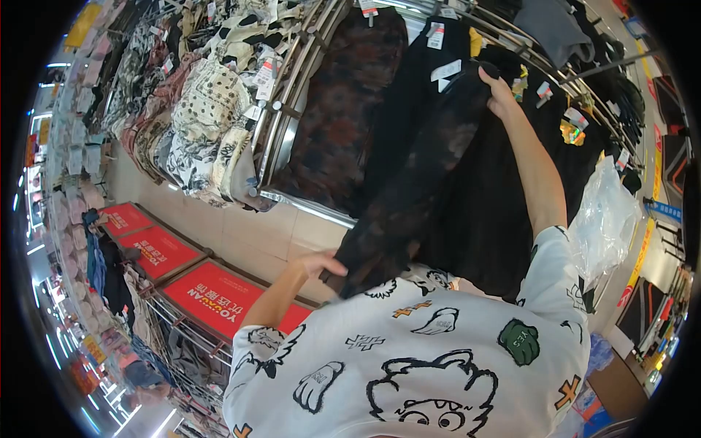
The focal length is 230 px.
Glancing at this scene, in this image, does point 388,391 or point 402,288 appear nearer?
point 388,391

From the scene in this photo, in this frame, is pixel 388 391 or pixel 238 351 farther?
pixel 238 351

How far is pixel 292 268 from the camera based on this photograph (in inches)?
17.23

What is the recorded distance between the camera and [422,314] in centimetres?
33.1

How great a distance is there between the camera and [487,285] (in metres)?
0.537

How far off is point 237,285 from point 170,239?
2.866 ft

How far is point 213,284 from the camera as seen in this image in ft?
4.075

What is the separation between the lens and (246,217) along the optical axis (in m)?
1.532

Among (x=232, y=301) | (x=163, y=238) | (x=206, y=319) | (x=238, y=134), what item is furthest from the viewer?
(x=163, y=238)

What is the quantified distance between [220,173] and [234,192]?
0.231 feet

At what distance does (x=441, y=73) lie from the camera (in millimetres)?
492

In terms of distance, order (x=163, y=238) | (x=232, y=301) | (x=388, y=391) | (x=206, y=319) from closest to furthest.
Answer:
(x=388, y=391) < (x=206, y=319) < (x=232, y=301) < (x=163, y=238)

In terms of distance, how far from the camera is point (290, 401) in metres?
0.176

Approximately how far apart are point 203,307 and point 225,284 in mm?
291

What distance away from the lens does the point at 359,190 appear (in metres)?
0.624

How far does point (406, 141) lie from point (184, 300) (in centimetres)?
141.3

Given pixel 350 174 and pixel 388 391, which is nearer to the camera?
pixel 388 391

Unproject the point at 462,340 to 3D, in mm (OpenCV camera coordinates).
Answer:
(130, 157, 225)

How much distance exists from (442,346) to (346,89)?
648 mm

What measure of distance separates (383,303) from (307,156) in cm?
46.3

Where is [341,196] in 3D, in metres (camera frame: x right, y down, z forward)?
(-0.045, -0.051, 0.633)

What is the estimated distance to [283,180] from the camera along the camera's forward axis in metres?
0.660

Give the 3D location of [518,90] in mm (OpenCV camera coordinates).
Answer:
(454, -351, 437)
